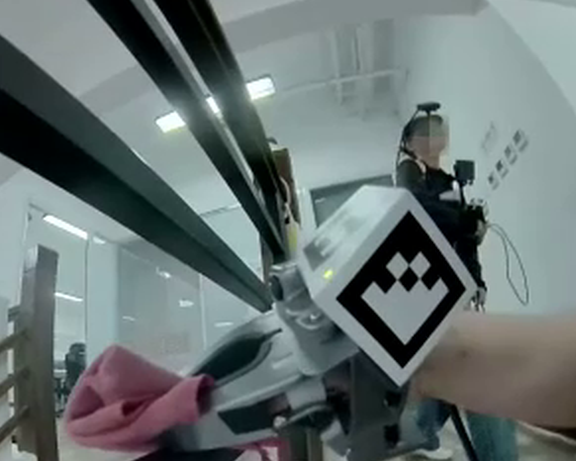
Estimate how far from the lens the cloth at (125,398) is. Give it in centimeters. 13
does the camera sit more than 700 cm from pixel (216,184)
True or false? False.
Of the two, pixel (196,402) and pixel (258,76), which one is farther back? pixel (258,76)
